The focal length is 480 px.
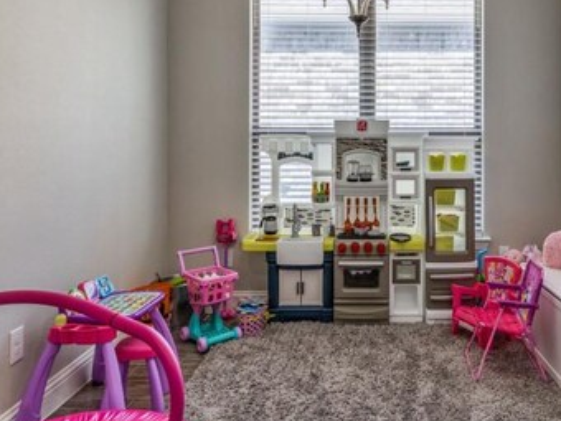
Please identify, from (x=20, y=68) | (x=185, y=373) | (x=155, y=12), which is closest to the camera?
(x=20, y=68)

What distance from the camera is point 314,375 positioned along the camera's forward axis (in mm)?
2806

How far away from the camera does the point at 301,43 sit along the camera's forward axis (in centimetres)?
369

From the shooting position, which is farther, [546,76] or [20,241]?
[546,76]

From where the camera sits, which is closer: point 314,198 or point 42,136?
point 42,136

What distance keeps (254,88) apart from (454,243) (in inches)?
77.1

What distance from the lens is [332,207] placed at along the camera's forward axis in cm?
377

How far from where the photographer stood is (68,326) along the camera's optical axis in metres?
2.36

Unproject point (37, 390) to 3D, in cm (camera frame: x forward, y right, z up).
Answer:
(230, -95, -70)

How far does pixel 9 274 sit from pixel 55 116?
75cm

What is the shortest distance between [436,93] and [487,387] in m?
2.15

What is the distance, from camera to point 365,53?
3.62 meters

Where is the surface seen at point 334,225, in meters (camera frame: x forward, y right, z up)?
(3.73, 0.43, -0.10)

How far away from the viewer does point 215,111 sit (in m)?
3.85

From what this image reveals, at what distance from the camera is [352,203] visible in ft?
11.8

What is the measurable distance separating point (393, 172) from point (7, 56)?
2450 mm

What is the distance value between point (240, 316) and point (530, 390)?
191cm

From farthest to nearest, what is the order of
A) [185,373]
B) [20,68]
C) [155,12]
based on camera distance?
[155,12] → [185,373] → [20,68]

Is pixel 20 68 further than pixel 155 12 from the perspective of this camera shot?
No

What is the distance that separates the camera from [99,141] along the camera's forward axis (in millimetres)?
2938

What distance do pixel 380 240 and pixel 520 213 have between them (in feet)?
3.95

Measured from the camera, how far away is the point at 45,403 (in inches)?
104

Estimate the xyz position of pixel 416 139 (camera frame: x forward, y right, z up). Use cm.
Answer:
(350, 105, 54)
